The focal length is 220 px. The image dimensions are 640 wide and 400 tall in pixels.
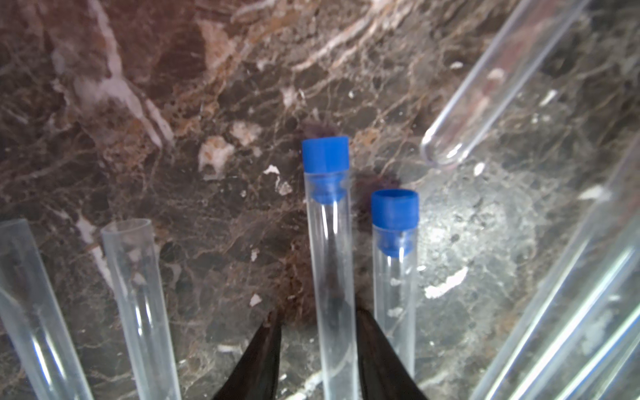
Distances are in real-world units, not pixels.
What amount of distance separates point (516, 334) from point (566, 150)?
6.9cm

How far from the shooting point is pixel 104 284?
0.101 m

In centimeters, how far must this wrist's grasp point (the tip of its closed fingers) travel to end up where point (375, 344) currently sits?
3.0

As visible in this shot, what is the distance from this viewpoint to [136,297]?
9.7 cm

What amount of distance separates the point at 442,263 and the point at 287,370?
0.270 ft

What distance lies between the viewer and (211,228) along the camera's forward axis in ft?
0.302

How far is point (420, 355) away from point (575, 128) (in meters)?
0.099

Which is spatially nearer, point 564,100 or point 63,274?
point 564,100

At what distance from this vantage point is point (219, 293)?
0.321 ft

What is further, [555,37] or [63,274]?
[63,274]

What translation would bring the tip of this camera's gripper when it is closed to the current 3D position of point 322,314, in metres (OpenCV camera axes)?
(0.003, -0.002, 0.001)

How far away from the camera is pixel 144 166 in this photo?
0.089 m

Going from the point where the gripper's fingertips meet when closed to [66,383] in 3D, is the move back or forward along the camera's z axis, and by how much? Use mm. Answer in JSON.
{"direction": "forward", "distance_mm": 17}

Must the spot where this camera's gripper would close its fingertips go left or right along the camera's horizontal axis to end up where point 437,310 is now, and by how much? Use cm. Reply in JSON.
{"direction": "right", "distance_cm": 5.1}

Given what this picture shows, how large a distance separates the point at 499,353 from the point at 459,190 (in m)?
0.070

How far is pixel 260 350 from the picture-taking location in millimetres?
72

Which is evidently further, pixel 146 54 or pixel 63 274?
pixel 63 274

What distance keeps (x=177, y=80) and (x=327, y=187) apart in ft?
0.214

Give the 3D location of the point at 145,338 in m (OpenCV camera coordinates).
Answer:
(-0.077, 0.062, 0.103)

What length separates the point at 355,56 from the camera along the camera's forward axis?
7.6 centimetres

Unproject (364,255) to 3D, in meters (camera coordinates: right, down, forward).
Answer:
(0.020, 0.023, 0.090)

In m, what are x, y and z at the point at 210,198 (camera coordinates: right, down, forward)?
(-0.041, 0.001, 0.089)

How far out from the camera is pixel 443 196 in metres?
0.083

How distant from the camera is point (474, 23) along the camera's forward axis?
0.233 ft
